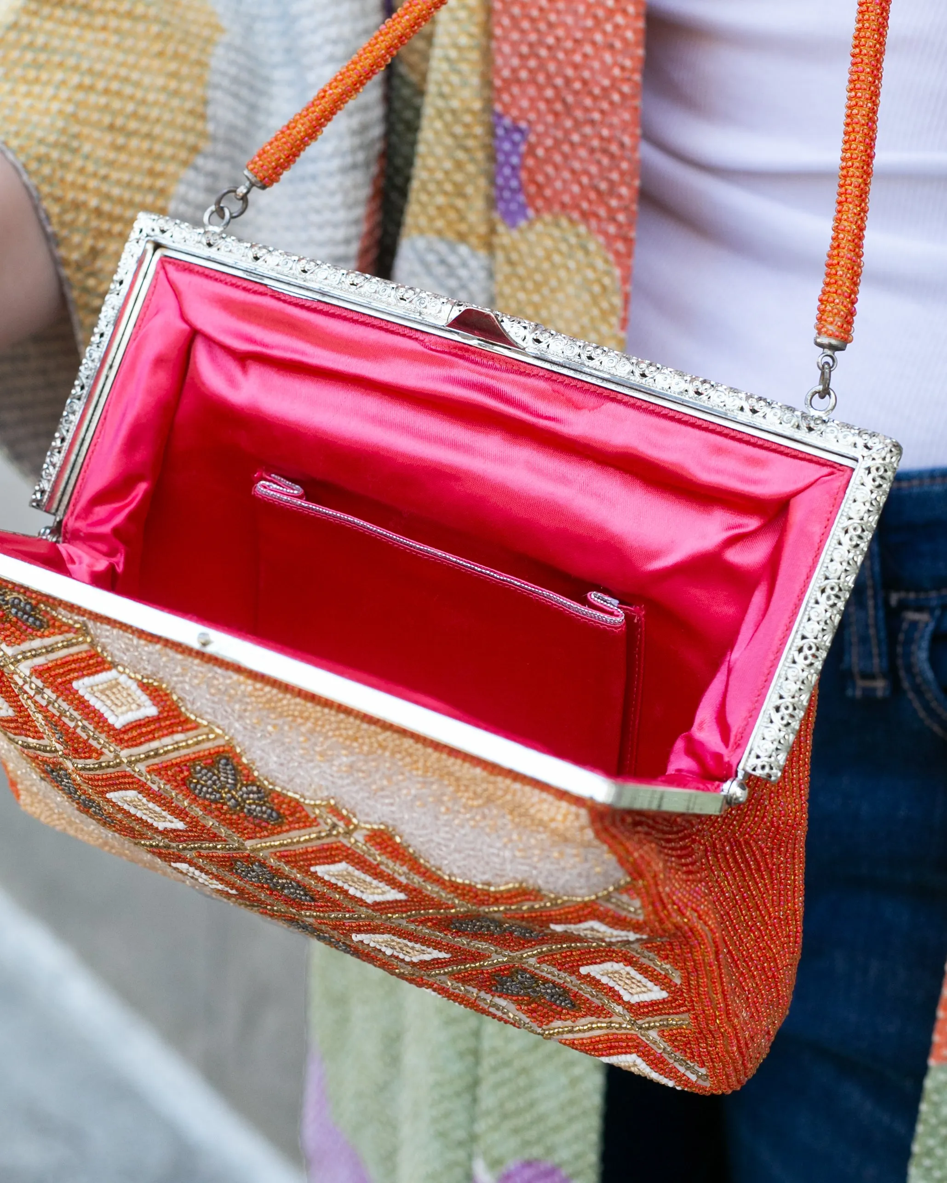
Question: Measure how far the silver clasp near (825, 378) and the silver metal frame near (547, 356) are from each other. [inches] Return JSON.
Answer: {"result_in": 3.1}

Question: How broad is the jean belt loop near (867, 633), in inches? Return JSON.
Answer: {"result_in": 0.5}

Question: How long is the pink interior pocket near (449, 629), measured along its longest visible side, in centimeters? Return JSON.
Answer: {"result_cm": 12.5}

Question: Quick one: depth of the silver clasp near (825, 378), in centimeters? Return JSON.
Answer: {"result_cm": 50.2}

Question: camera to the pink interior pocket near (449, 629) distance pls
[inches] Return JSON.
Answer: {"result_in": 22.1}

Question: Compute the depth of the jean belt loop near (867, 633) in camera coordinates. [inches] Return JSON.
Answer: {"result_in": 22.6}

